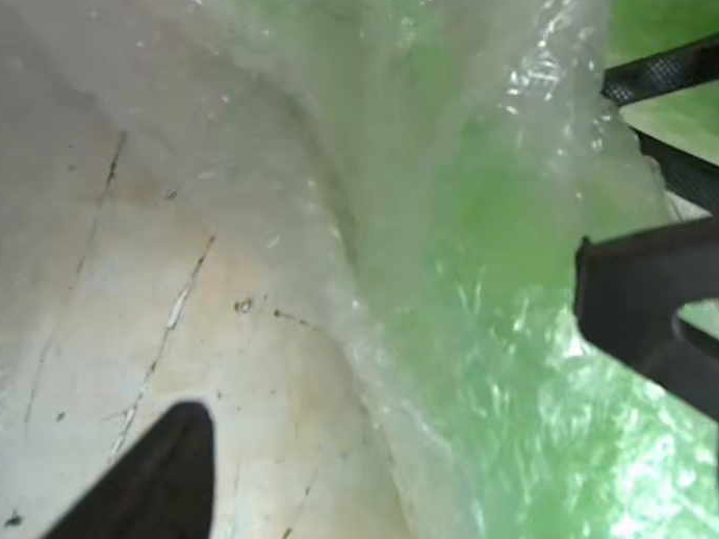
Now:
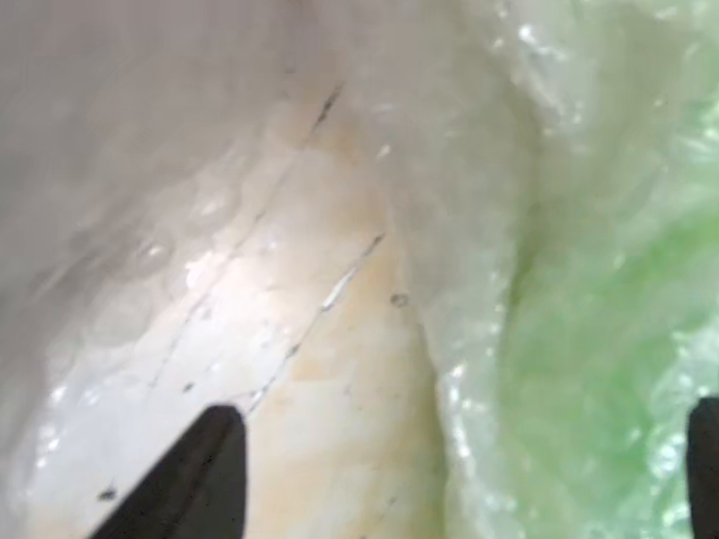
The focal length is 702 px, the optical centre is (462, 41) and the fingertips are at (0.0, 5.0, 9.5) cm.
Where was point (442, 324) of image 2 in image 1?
[311, 302]
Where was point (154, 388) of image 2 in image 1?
[29, 422]
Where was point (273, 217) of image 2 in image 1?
[94, 265]
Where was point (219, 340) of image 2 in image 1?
[76, 374]
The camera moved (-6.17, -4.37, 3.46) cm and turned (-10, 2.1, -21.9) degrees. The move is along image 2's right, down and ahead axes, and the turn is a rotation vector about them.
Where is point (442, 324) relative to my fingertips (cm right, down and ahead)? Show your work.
Match in image 1: (311, 302)
Lens distortion: small
With the camera's turn undone = (311, 302) rotated by (10, -2.1, 21.9) degrees = (229, 98)
Parallax in y = 98 - 324 = -226 px
Pixels from centre = 98 - 41 = 57 px
Depth = (focal length × move down - pixels from centre × move ahead) / parallax = (702 × (-4.37) - 57 × 3.46) / (-226) = (-3067.74 - 197.22) / (-226) = -3264.96 / (-226) = 14.4 cm
Right of the camera ≈ -0.4 cm
Down from the camera ≈ 5.5 cm
From the fingertips = (right, down, depth) - fingertips = (-0.4, 5.5, 14.4) - (0.0, 5.0, 9.5) = (-0.4, 0.5, 4.9) cm
Between the fingers? no
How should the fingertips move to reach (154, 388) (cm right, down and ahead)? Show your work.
Match in image 1: (29, 422)
Lens distortion: small
With the camera's turn undone = (29, 422) rotated by (10, -2.1, 21.9) degrees = (-68, 104)
Parallax in y = 104 - 388 = -284 px
Pixels from centre = 104 - 41 = 63 px
Depth = (focal length × move down - pixels from centre × move ahead) / parallax = (702 × (-4.37) - 63 × 3.46) / (-284) = (-3067.74 - 217.98) / (-284) = -3285.72 / (-284) = 11.6 cm
Right of the camera ≈ -5.1 cm
Down from the camera ≈ 5.4 cm
From the fingertips = (right, down, depth) - fingertips = (-5.1, 5.4, 11.6) - (0.0, 5.0, 9.5) = (-5.1, 0.4, 2.1) cm
Between the fingers? no
